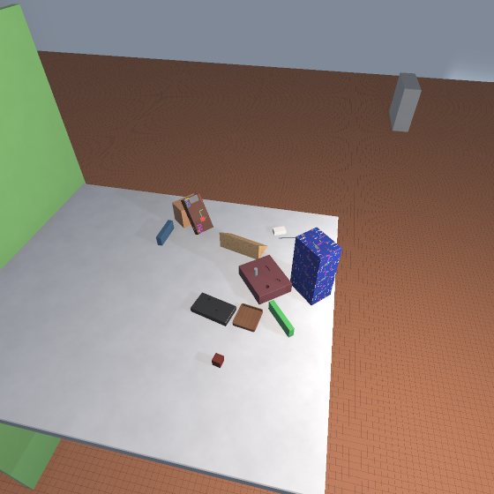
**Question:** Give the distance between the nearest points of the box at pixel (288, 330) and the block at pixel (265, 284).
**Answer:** 0.9 inches

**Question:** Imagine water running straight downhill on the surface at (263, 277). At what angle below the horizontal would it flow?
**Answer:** 0 degrees

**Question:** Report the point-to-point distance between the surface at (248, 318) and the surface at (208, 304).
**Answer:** 4.3 inches

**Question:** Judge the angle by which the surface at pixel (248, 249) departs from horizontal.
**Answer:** 90 degrees

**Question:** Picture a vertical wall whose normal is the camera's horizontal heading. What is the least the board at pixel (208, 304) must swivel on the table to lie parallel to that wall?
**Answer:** 26 degrees

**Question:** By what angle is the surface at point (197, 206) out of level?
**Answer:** 55 degrees

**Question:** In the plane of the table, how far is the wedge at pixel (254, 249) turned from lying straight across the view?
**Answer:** 27 degrees

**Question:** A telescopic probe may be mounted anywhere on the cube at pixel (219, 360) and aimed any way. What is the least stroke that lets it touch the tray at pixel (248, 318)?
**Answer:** 3.8 inches

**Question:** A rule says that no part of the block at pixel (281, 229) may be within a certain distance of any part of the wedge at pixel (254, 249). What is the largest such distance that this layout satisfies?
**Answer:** 2.1 inches

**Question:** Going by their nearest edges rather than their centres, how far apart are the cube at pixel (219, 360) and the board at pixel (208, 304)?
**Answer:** 3.5 inches

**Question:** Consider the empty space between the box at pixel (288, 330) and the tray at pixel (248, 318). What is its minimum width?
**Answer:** 0.7 inches

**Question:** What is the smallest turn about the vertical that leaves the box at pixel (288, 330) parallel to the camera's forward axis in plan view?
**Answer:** 28 degrees

